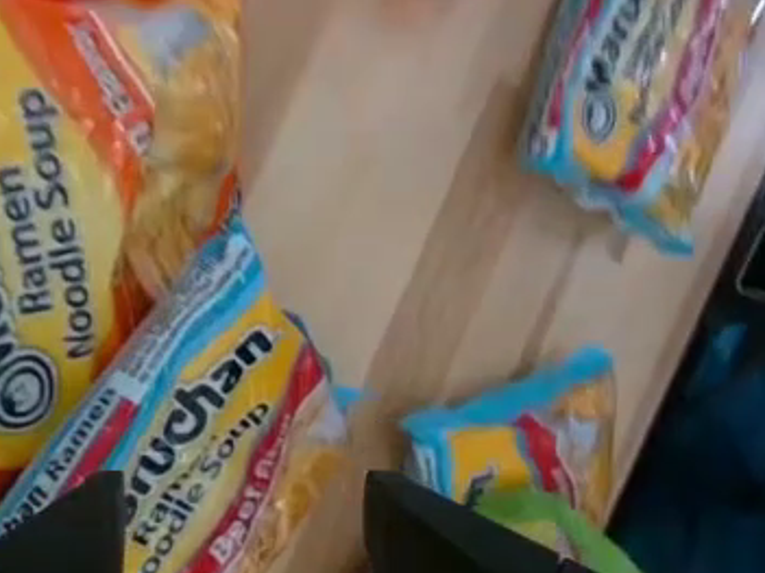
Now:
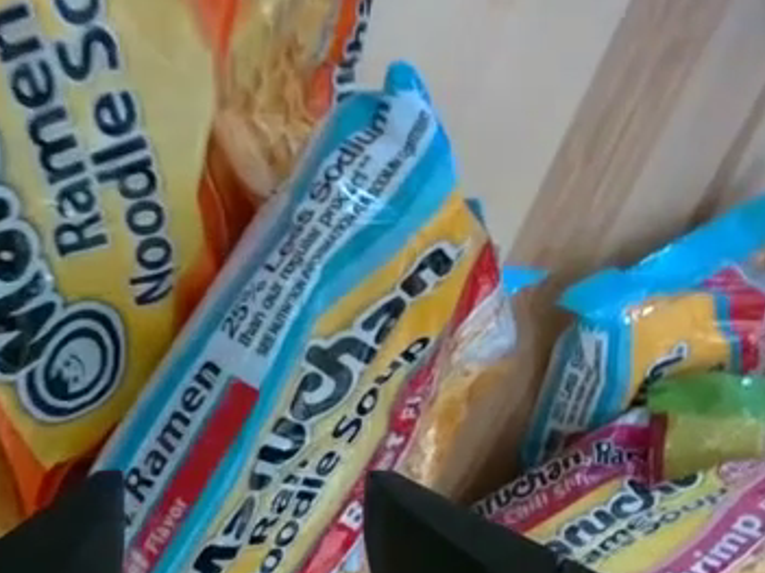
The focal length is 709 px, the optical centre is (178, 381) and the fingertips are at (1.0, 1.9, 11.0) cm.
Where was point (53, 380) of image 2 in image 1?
[6, 399]
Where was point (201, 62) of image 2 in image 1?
[116, 207]
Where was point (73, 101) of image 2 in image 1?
[39, 221]
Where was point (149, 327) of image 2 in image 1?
[73, 375]
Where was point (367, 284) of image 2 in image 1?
[213, 346]
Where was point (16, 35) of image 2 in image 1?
[11, 182]
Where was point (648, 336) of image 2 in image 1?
[465, 455]
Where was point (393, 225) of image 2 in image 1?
[227, 308]
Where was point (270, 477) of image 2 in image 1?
[149, 486]
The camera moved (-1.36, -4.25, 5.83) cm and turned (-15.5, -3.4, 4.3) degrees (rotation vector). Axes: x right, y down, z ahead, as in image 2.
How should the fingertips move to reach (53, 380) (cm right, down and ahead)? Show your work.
Same point in image 1: (6, 399)
Lens distortion: small
Corrected for the turn = (6, 399) rotated by (15.5, 3.4, -4.3) degrees = (41, 216)
Shift in y = 216 - 380 = -164 px
Pixels from centre = 216 - 381 = -165 px
Depth = (focal length * move down - pixels from centre * move ahead) / shift = (709 * (-4.25) - (-165) * 5.83) / (-164) = (-3013.25 - (-961.95)) / (-164) = -2051.3 / (-164) = 12.5 cm
Right of the camera = (x - centre x) * depth / focal length = (53 - 178) * 12.5 / 709 = -2.2 cm
Down from the camera = (y - centre y) * depth / focal length = (380 - 381) * 12.5 / 709 = 0.0 cm
Offset = (right, down, depth) - fingertips = (-2.2, 0.0, 12.5) - (1.0, 1.9, 11.0) = (-3.2, -1.9, 1.5) cm
If I closed now, would that point be between the fingertips? no
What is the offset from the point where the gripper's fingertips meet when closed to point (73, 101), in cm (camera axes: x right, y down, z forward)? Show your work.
Same point in image 1: (39, 221)
Lens distortion: small
Corrected for the turn = (39, 221) rotated by (15.5, 3.4, -4.3) degrees = (50, 15)
Shift in y = 15 - 101 = -86 px
Pixels from centre = 15 - 381 = -366 px
Depth = (focal length * move down - pixels from centre * move ahead) / shift = (709 * (-4.25) - (-366) * 5.83) / (-86) = (-3013.25 - (-2133.78)) / (-86) = -879.47 / (-86) = 10.2 cm
Right of the camera = (x - centre x) * depth / focal length = (73 - 178) * 10.2 / 709 = -1.5 cm
Down from the camera = (y - centre y) * depth / focal length = (101 - 381) * 10.2 / 709 = -4.0 cm
Offset = (right, down, depth) - fingertips = (-1.5, -4.0, 10.2) - (1.0, 1.9, 11.0) = (-2.5, -5.9, -0.8) cm
If I closed now, would that point be between the fingertips? no
